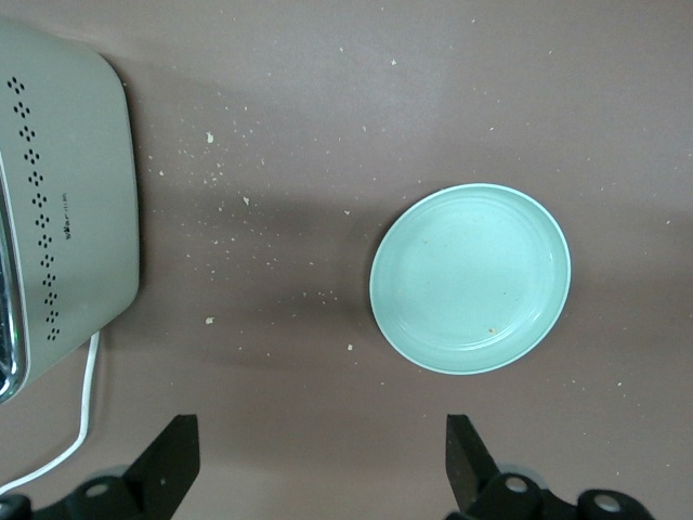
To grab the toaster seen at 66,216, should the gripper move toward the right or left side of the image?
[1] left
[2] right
1
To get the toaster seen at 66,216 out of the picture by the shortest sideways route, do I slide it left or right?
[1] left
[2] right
1
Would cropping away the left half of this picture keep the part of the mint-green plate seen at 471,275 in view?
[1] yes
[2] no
1
